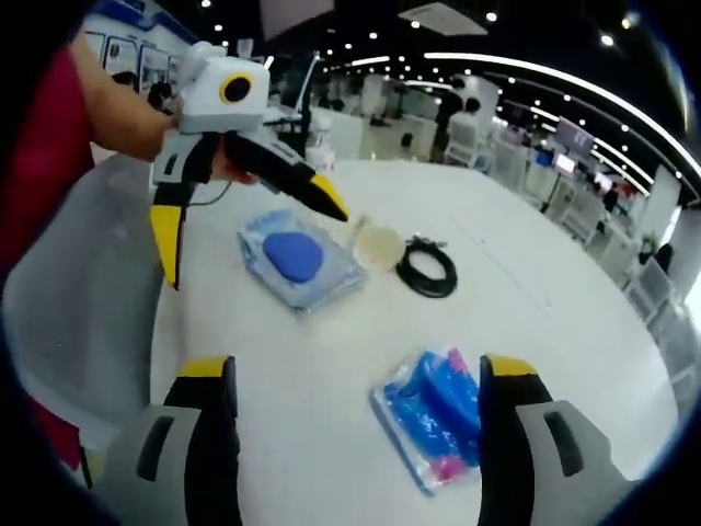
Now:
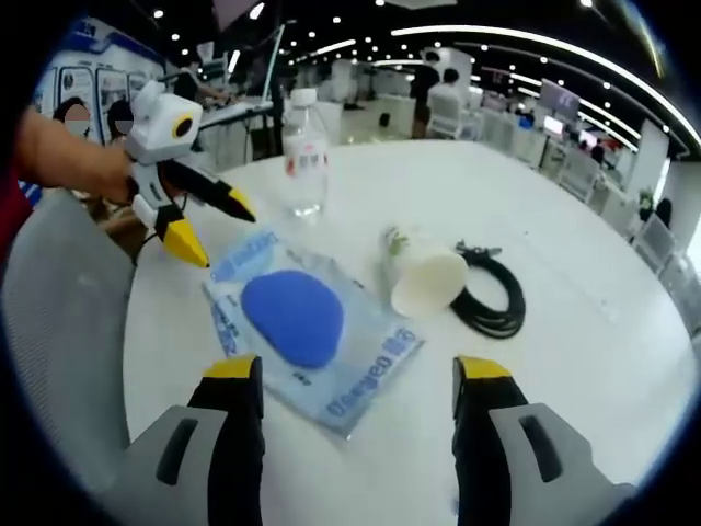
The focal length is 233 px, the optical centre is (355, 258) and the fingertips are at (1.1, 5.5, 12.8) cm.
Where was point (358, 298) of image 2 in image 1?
[334, 252]
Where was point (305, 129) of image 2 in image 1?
[321, 143]
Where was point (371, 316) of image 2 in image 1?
[340, 262]
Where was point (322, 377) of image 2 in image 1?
[302, 287]
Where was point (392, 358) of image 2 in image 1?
[345, 282]
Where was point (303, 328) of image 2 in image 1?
[298, 261]
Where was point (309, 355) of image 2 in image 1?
[298, 275]
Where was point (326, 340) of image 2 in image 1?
[310, 269]
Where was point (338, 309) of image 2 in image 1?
[321, 255]
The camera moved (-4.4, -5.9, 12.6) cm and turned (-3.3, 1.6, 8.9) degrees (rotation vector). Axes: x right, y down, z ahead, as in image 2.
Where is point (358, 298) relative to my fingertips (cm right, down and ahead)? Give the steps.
Same point in image 1: (334, 252)
Lens distortion: small
With the camera's turn undone = (334, 252) rotated by (3.3, -1.6, -8.9) degrees = (326, 242)
Disparity in y = 242 - 298 = -56 px
Pixels from centre = 242 - 258 = -16 px
Depth = (focal length * move down - pixels from centre * move ahead) / disparity = (233 * (-5.9) - (-16) * 12.6) / (-56) = (-1374.7 - (-201.6)) / (-56) = -1173.1 / (-56) = 20.9 cm
Right of the camera = (x - centre x) * depth / focal length = (358 - 355) * 20.9 / 233 = 0.3 cm
Down from the camera = (y - centre y) * depth / focal length = (298 - 258) * 20.9 / 233 = 3.6 cm
Offset = (right, down, depth) - fingertips = (0.3, 3.6, 20.9) - (1.1, 5.5, 12.8) = (-0.8, -1.9, 8.1) cm
Between the fingers? no
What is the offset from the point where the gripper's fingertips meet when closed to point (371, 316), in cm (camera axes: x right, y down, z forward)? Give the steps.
Same point in image 1: (340, 262)
Lens distortion: small
With the camera's turn undone = (340, 262) rotated by (3.3, -1.6, -8.9) degrees = (333, 251)
Disparity in y = 251 - 316 = -65 px
Pixels from centre = 251 - 258 = -7 px
Depth = (focal length * move down - pixels from centre * move ahead) / disparity = (233 * (-5.9) - (-7) * 12.6) / (-65) = (-1374.7 - (-88.2)) / (-65) = -1286.5 / (-65) = 19.8 cm
Right of the camera = (x - centre x) * depth / focal length = (371 - 355) * 19.8 / 233 = 1.4 cm
Down from the camera = (y - centre y) * depth / focal length = (316 - 258) * 19.8 / 233 = 4.9 cm
Offset = (right, down, depth) - fingertips = (1.4, 4.9, 19.8) - (1.1, 5.5, 12.8) = (0.3, -0.6, 7.0) cm
Between the fingers? no
